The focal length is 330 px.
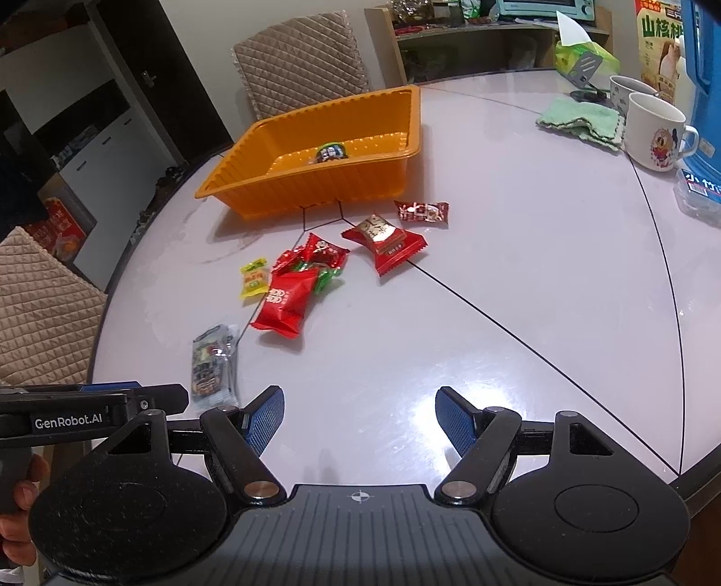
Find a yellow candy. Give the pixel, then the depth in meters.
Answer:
[255,278], 0.326 meters

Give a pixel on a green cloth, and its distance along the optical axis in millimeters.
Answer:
(581, 120), 323 millimeters

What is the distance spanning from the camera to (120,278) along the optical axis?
45.9 centimetres

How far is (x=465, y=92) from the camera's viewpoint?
0.505 meters

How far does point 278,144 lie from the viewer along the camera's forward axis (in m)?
0.493

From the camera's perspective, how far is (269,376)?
271 millimetres

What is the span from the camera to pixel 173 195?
1.891ft

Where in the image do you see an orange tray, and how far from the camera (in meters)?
(253, 180), 0.337 meters

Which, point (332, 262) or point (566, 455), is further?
point (332, 262)

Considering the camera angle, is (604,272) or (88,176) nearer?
(604,272)

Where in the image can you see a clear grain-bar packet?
[214,365]

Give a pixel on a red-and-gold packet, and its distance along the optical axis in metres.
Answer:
(385, 239), 0.282 metres

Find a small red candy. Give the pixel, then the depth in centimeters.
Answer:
[422, 212], 31.3 centimeters

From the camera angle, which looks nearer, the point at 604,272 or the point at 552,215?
the point at 604,272

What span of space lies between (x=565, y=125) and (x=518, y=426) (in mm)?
455

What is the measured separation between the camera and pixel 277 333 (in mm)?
295

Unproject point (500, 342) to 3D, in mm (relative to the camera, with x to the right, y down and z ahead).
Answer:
(103, 23, 232)

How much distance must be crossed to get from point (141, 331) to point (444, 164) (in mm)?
431

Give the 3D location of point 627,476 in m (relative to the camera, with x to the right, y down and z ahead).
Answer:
(0.057, 0.035, 0.048)

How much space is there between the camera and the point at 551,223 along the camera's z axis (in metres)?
0.281

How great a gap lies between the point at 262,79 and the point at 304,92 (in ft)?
0.546

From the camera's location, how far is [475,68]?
3.751 ft

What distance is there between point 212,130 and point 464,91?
289.0cm
